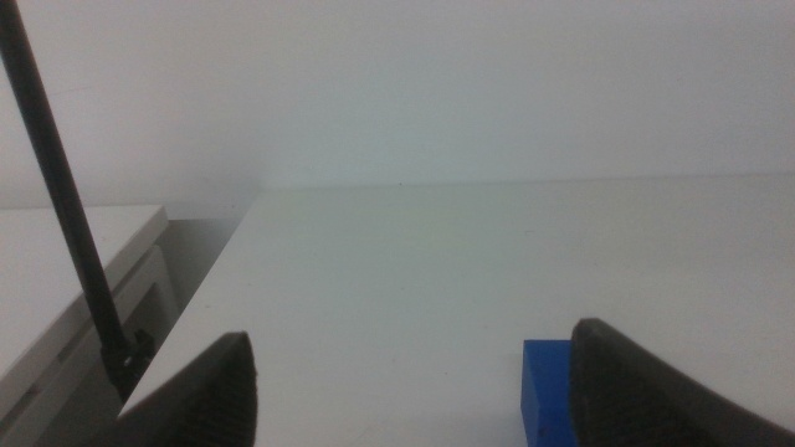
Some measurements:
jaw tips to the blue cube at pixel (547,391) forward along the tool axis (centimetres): 12.2
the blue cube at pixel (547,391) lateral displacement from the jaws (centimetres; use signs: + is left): -6.8
